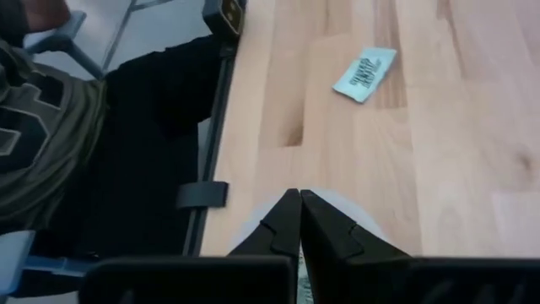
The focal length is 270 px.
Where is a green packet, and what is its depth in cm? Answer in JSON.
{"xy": [357, 84], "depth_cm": 26.3}
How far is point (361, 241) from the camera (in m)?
0.064
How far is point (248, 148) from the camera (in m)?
0.280
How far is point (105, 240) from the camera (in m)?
0.550
